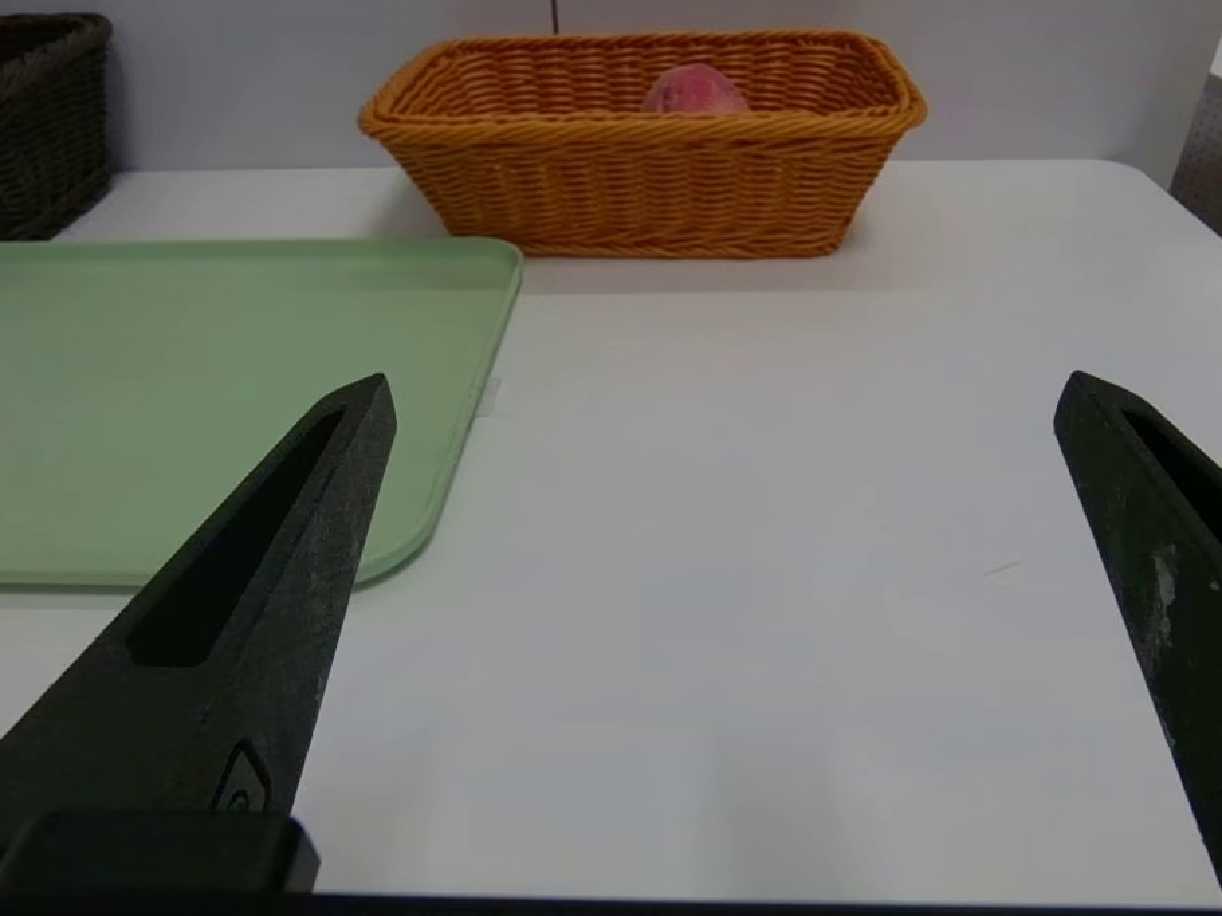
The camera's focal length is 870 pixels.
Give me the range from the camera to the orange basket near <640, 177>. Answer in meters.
about 0.448 m
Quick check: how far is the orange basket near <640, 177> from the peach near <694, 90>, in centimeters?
about 8.7 cm
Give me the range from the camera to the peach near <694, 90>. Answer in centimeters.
about 49.8 cm
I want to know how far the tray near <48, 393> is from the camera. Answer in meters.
about 0.395 m
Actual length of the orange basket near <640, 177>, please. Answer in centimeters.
about 26.0 cm
